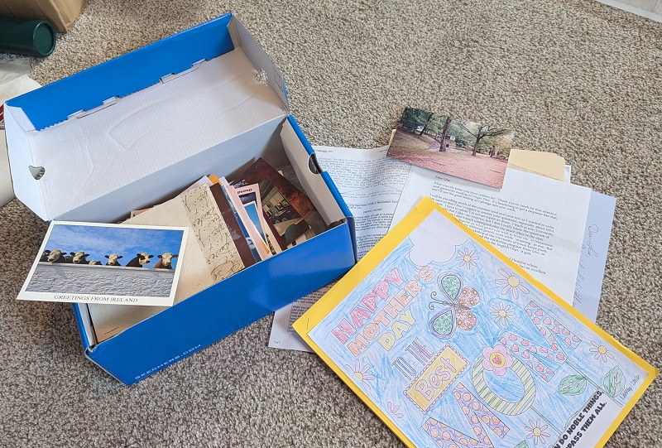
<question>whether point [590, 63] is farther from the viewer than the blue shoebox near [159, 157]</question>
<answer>Yes.</answer>
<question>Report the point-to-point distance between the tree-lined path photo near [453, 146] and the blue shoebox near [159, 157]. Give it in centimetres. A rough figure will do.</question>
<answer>My estimate is 37 cm.</answer>
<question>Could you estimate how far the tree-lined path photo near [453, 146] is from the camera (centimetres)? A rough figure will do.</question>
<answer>95 cm or so.</answer>
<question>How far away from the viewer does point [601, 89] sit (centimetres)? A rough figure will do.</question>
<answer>That's 99 cm.</answer>
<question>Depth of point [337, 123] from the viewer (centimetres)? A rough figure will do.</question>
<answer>I'd say 99 cm.</answer>
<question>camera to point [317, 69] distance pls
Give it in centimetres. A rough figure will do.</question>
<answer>It's 104 cm away.</answer>
